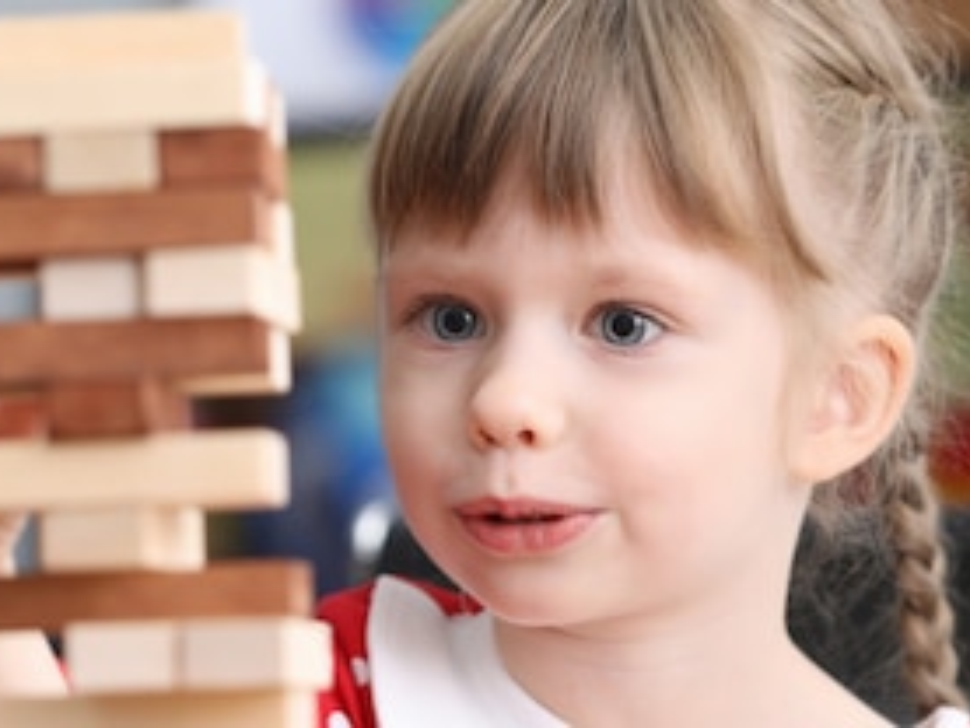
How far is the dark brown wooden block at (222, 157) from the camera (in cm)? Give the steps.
Endpoints: (159, 165), (286, 160)
Real span ≈ 2.8 cm
Span in the image = √((286 − 159)² + (165 − 160)²) = 127 px
Focal length ≈ 5170 px
Distance = focal length × real span / span in the image = 5170 × 2.8 / 127 = 114.0 cm
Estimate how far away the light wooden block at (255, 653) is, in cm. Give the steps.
Endpoints: (181, 653), (331, 652)
Real span ≈ 3.4 cm
Span in the image = √((331 − 181)² + (653 − 652)²) = 150 px
Distance = focal length × real span / span in the image = 5170 × 3.4 / 150 = 117.2 cm
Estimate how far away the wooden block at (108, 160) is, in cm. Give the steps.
Endpoints: (43, 163), (159, 158)
Real span ≈ 2.6 cm
Span in the image = √((159 − 43)² + (163 − 158)²) = 116 px
Distance = focal length × real span / span in the image = 5170 × 2.6 / 116 = 115.9 cm
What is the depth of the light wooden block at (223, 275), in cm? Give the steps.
Endpoints: (142, 267), (296, 267)
Real span ≈ 3.4 cm
Span in the image = 296 − 142 = 154 px
Distance = focal length × real span / span in the image = 5170 × 3.4 / 154 = 114.1 cm
